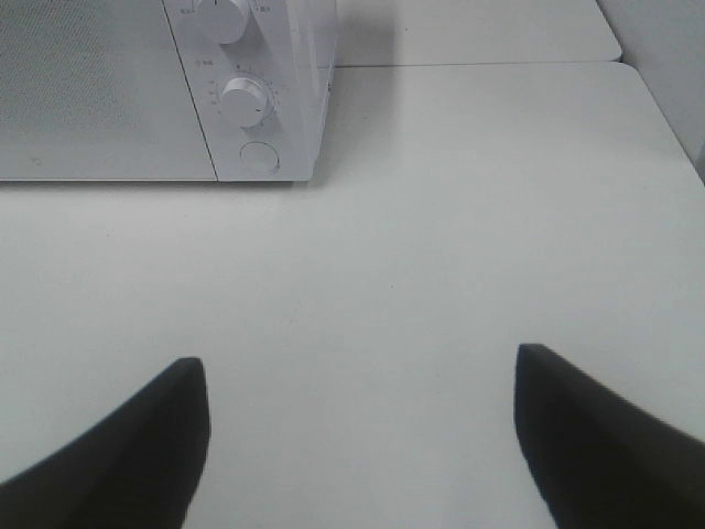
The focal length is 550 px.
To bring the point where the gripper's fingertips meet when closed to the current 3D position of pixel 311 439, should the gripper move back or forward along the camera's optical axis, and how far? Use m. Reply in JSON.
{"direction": "forward", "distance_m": 0.249}

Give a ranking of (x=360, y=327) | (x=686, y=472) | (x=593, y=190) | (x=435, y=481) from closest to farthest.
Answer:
(x=686, y=472), (x=435, y=481), (x=360, y=327), (x=593, y=190)

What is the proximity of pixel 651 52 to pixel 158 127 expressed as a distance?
520 millimetres

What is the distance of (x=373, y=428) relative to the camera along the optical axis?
0.373m

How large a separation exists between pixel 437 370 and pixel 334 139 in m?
0.291

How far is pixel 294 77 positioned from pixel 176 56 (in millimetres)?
92

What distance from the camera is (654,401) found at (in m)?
0.376

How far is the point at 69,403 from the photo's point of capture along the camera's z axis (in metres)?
0.395

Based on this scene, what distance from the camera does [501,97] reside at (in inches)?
24.78

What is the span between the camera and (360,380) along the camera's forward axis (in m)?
0.397

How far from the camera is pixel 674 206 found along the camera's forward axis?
0.502 m

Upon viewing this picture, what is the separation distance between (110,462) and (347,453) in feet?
0.981

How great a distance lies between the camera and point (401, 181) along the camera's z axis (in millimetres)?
541

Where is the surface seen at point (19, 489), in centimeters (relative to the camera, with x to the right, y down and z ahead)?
(-3.9, 2.9, 6.6)

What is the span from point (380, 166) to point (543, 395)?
46.5 centimetres

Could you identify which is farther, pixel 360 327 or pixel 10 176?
pixel 10 176

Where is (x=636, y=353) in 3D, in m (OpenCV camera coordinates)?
(0.204, 0.078, 0.401)

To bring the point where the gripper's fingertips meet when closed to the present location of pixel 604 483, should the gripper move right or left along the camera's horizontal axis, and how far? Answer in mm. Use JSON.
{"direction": "right", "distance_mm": 38}

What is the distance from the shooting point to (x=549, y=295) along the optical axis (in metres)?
0.439

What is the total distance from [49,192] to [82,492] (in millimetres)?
554

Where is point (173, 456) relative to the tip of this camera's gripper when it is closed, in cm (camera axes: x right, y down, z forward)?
(-3.6, 1.2, -0.8)

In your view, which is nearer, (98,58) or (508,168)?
(98,58)

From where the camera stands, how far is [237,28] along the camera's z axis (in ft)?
1.312

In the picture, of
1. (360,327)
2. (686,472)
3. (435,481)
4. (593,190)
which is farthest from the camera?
(593,190)

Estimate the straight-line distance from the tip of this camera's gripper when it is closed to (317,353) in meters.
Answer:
0.299

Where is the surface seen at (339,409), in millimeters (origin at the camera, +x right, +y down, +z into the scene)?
(-9, 114, 383)

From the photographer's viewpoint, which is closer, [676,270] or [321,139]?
[676,270]
